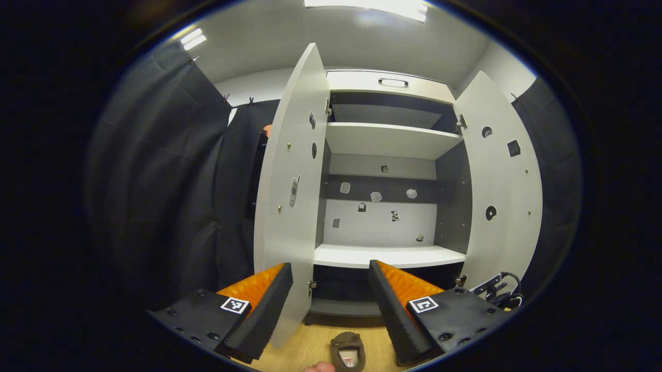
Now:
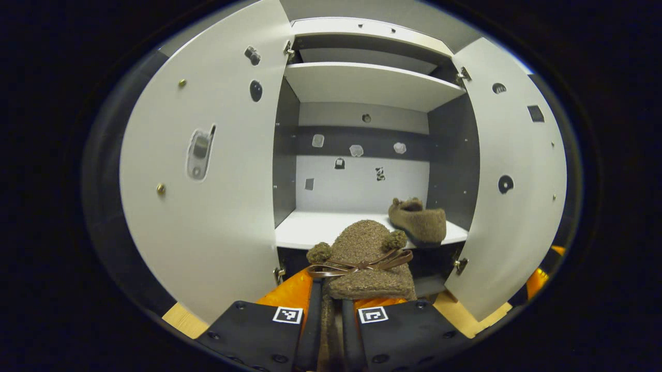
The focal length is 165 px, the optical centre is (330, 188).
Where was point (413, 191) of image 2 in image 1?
[423, 229]
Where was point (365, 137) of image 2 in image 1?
[383, 185]
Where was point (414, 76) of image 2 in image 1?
[422, 132]
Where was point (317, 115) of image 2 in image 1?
[345, 166]
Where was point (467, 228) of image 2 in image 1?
[465, 252]
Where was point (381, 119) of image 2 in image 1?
[397, 169]
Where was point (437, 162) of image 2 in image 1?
[442, 203]
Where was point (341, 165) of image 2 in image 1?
[363, 208]
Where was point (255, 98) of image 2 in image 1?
[314, 156]
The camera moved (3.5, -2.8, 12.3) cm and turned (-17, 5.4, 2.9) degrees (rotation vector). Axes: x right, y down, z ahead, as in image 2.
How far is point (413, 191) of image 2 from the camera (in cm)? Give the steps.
Same point in image 1: (423, 229)
Lens distortion: too large to triangulate
Depth by eye ~ 58.5 cm
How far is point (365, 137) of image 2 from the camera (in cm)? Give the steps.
Same point in image 1: (383, 185)
Lens distortion: too large to triangulate
Depth by eye ~ 54.9 cm
